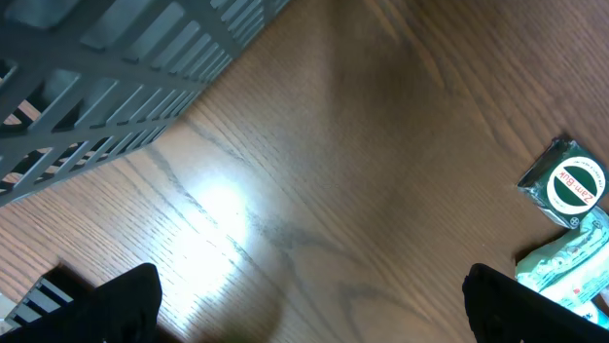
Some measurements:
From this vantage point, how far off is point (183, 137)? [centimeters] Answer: 29.9 centimeters.
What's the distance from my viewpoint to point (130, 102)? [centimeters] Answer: 16.2 centimeters.
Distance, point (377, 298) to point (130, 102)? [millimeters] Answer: 290 millimeters.
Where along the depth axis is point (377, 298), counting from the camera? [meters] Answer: 0.330 meters.
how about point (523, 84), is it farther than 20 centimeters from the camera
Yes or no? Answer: Yes.
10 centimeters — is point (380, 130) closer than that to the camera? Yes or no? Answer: No.
